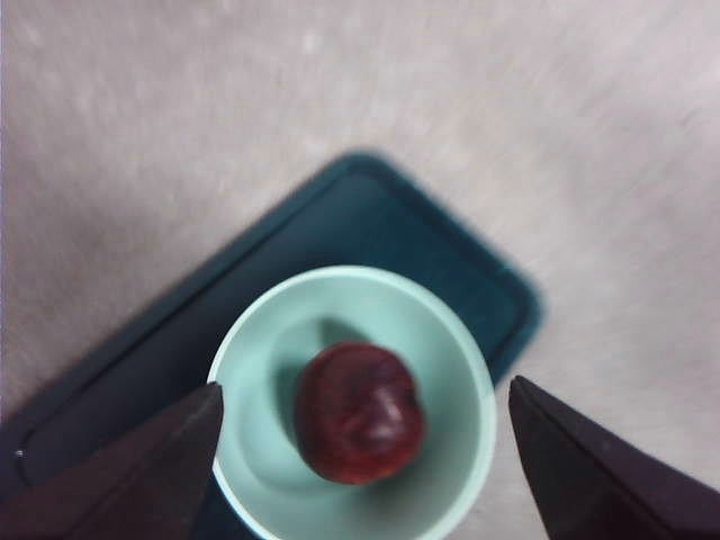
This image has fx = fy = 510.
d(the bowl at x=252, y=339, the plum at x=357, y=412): 61 mm.
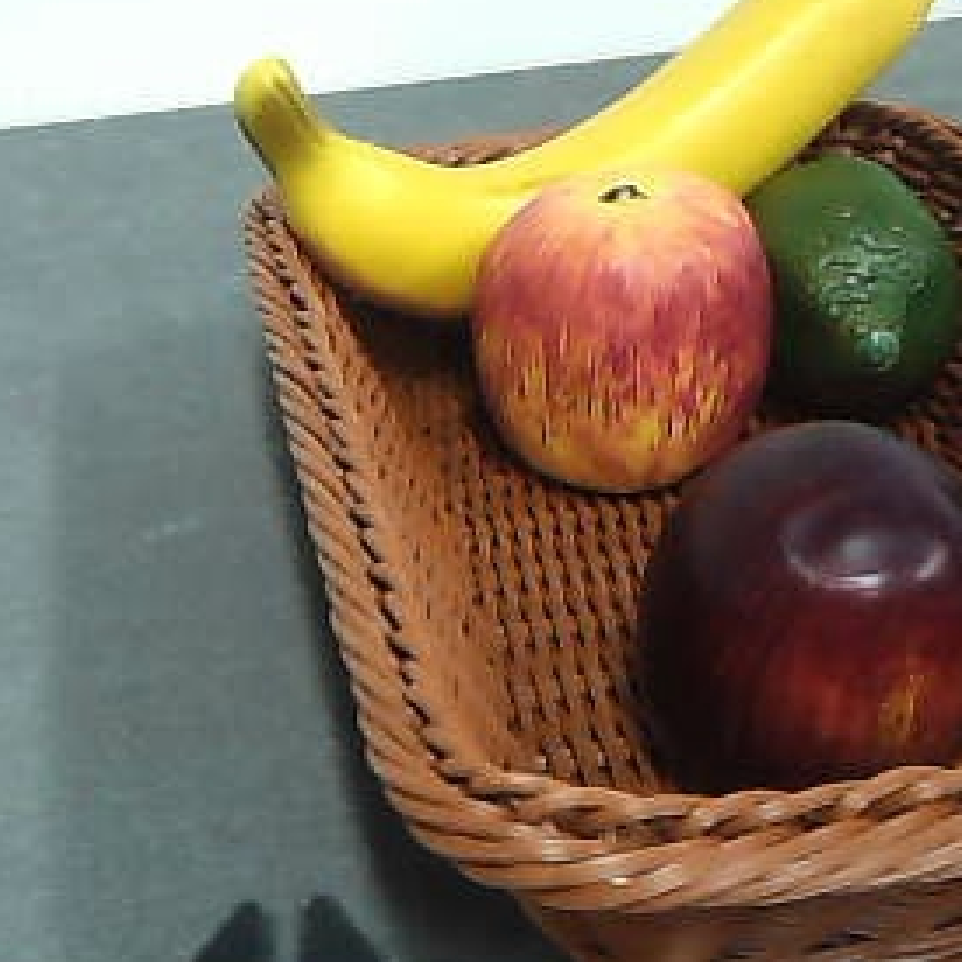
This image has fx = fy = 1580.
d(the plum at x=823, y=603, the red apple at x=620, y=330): 105 mm.
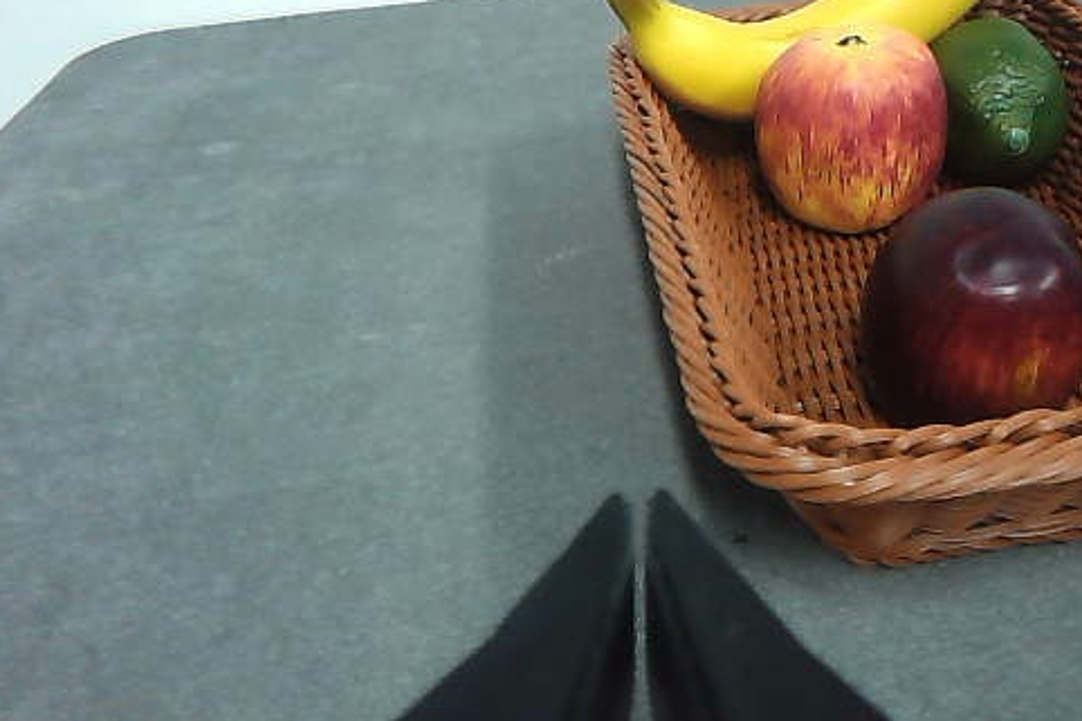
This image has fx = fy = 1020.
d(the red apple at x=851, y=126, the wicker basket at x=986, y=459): 162 mm.
